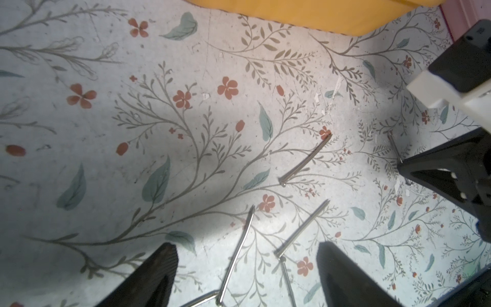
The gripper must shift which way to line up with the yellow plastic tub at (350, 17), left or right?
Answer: right
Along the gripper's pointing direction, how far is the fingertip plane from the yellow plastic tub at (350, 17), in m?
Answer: 0.114
